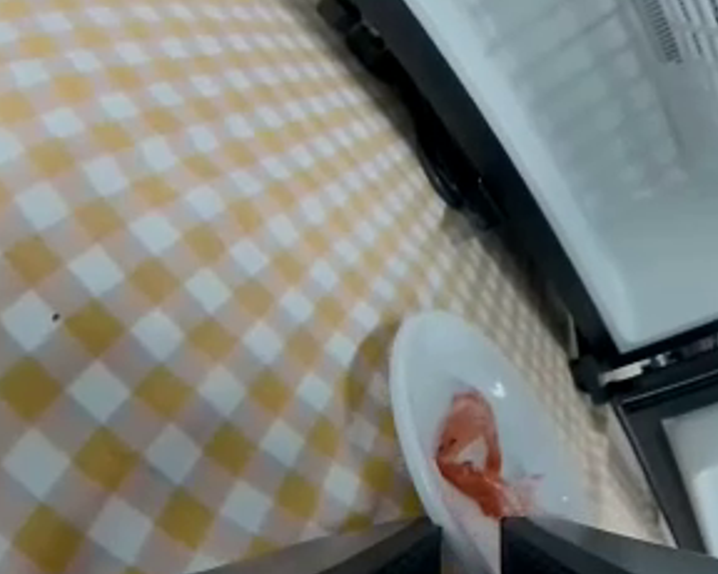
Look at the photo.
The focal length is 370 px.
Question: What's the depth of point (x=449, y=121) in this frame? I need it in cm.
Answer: 20.5 cm

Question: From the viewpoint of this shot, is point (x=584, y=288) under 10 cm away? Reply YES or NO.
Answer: NO

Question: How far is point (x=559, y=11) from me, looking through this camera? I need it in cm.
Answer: 29.0 cm

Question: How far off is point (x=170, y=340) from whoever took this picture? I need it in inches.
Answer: 3.6 in

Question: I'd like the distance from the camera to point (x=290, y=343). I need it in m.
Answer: 0.114 m

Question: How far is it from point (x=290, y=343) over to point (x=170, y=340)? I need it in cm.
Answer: 3.5 cm

